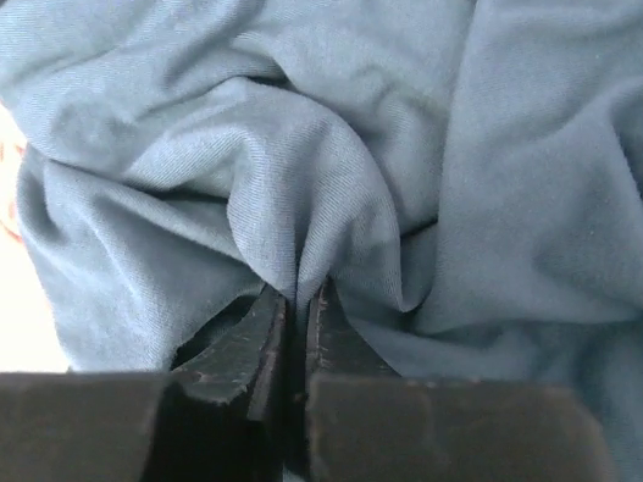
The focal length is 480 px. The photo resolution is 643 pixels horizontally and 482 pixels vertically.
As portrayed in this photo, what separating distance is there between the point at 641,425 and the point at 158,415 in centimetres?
13.6

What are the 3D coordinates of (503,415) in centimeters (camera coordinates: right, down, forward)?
(1.2, 1.2, 3.2)

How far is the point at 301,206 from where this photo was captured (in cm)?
12.1

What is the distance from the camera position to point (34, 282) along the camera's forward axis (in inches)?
7.12

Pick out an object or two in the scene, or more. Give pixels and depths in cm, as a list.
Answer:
- blue t-shirt (432, 121): 12.8 cm

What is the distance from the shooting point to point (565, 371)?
0.133 m

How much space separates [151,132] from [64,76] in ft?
0.094

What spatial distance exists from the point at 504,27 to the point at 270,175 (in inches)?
2.68

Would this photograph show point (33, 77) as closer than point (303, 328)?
No

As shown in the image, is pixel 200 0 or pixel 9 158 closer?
pixel 200 0

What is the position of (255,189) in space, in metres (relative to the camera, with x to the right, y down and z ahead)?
(-0.016, -0.013, 0.117)

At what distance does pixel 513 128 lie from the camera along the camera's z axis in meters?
0.117

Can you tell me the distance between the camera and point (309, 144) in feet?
0.391

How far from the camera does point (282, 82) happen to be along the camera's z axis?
0.134 m

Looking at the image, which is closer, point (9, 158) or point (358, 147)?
point (358, 147)

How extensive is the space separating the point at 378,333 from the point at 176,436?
0.095 m

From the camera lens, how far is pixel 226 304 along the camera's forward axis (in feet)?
0.432

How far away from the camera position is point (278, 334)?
9.8 centimetres
